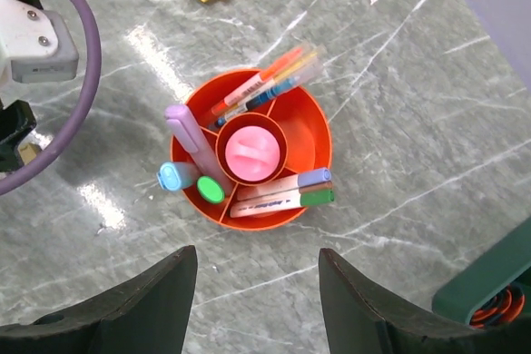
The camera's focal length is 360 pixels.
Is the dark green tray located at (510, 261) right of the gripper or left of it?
right
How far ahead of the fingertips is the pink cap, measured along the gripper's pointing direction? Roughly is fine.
approx. 12 cm
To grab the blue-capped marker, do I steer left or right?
left
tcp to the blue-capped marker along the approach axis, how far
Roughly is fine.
approx. 12 cm
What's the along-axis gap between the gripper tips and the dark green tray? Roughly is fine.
approx. 13 cm
